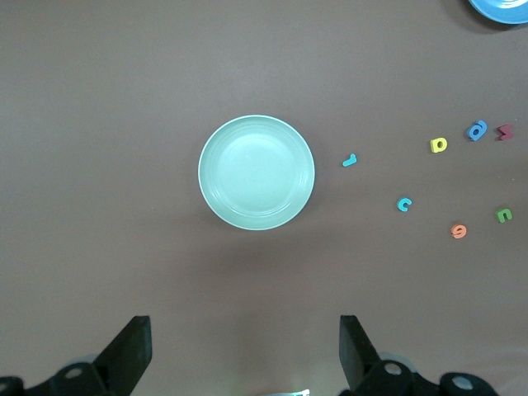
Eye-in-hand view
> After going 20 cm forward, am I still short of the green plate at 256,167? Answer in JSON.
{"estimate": true}
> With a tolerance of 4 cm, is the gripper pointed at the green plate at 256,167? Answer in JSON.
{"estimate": false}
